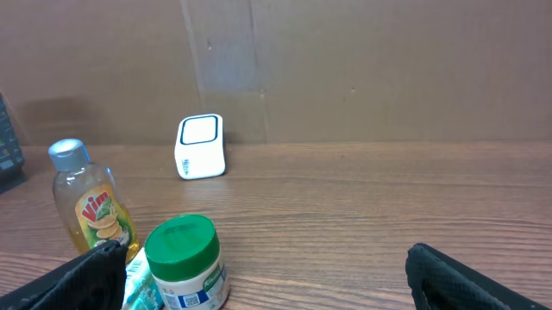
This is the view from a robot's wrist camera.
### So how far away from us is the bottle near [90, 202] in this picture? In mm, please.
It's roughly 303 millimeters from the lens.

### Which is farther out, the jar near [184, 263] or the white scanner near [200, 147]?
The white scanner is further away.

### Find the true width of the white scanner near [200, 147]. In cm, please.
It's about 9.4 centimeters across.

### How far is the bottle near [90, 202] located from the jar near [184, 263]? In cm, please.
Somewhere around 14.5 centimeters.

